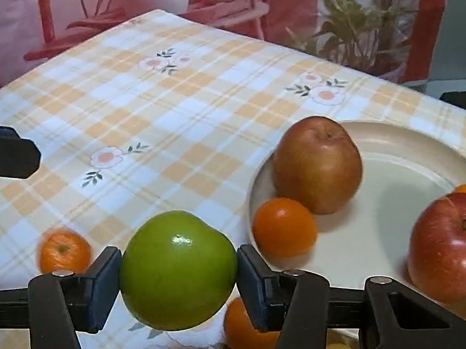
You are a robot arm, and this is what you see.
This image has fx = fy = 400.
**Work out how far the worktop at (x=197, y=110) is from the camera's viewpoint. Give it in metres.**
Somewhere near 0.393 metres.

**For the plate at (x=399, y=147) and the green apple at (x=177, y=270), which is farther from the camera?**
The plate is deeper.

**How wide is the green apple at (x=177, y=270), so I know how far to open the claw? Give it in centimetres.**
It measures about 3.8 centimetres.

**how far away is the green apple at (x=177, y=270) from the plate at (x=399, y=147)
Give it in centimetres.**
Roughly 25.6 centimetres.

